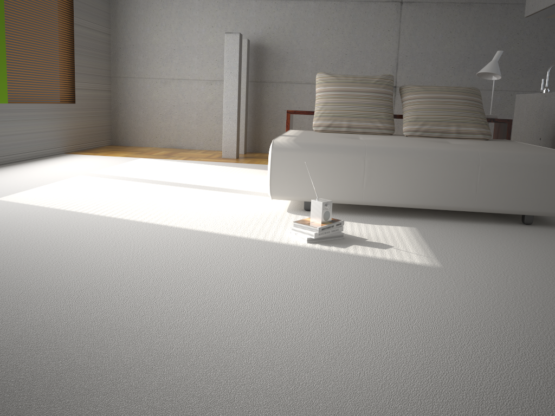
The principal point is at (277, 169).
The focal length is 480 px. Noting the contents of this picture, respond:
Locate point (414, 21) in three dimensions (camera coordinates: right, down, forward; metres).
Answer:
(2.00, -2.16, 6.99)

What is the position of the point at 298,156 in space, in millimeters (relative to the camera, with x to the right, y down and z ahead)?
(153, -96, 3425)

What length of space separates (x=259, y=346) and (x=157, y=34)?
264 inches

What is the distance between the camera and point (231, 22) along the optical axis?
729cm

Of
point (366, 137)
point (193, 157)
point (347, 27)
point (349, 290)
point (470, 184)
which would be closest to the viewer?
point (349, 290)

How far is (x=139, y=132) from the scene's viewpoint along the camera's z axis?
7.69 metres

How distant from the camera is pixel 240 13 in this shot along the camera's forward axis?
725cm

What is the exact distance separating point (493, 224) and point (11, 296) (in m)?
2.97

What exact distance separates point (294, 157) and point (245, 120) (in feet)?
12.4

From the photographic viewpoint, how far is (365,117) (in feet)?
15.1

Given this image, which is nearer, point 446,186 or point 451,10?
point 446,186

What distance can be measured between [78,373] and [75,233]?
1513 millimetres

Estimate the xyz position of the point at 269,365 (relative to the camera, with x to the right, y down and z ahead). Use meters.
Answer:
(-0.02, 0.59, 1.45)

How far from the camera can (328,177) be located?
342 centimetres

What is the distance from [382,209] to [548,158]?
3.89 feet

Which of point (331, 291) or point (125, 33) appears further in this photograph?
point (125, 33)

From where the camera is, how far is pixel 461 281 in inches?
87.8

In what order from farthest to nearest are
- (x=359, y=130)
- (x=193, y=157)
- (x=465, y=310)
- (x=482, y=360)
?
(x=193, y=157) → (x=359, y=130) → (x=465, y=310) → (x=482, y=360)

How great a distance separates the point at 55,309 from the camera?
1.78m

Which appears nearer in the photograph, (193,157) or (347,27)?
(193,157)

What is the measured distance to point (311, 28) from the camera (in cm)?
717

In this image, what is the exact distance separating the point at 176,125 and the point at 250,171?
2.64 metres

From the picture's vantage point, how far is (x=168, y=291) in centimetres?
198
